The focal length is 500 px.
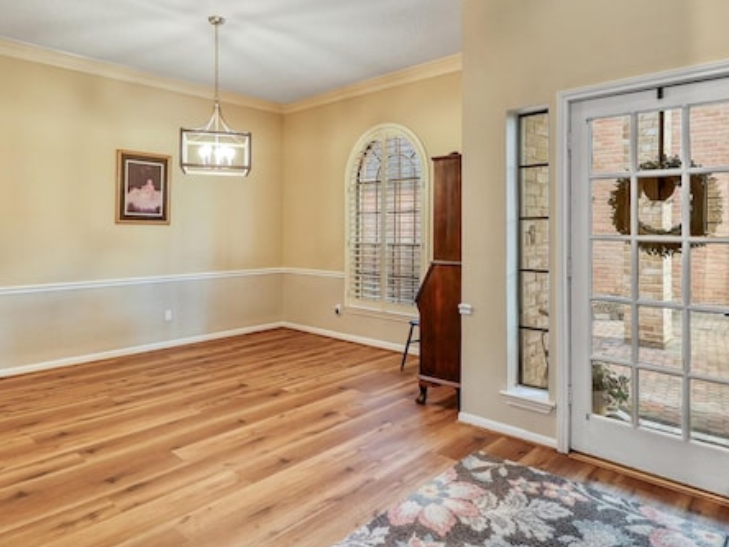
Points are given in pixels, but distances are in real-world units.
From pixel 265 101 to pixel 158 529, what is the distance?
523cm

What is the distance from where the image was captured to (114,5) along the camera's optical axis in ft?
11.6

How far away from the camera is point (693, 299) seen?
252 centimetres

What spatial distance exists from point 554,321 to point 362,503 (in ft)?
4.97

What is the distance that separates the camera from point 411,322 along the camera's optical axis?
15.9 feet

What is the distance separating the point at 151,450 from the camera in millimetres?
3048

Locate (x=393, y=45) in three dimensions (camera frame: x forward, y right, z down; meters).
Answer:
(4.38, 0.26, -2.08)

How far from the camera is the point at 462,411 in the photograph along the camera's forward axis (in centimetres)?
350

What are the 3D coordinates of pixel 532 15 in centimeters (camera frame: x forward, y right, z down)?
(293, 103, -158)

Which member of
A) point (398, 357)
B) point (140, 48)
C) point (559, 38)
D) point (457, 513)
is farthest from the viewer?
point (398, 357)

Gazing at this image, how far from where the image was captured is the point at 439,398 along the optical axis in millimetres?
4011

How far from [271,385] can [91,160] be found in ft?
9.55

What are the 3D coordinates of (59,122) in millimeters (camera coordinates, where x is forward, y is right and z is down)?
(4669, -2909, -1452)

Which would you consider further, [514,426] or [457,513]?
[514,426]

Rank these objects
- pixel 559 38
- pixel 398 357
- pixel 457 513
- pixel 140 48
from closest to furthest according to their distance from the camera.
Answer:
pixel 457 513
pixel 559 38
pixel 140 48
pixel 398 357

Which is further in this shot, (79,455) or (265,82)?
(265,82)

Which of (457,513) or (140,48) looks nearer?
(457,513)

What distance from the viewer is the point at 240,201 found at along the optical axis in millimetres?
6180

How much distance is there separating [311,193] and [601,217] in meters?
4.10

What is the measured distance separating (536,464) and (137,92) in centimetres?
506

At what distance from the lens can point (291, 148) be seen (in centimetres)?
651

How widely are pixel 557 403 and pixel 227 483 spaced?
1921mm

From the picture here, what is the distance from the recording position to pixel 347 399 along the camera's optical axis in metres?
3.92
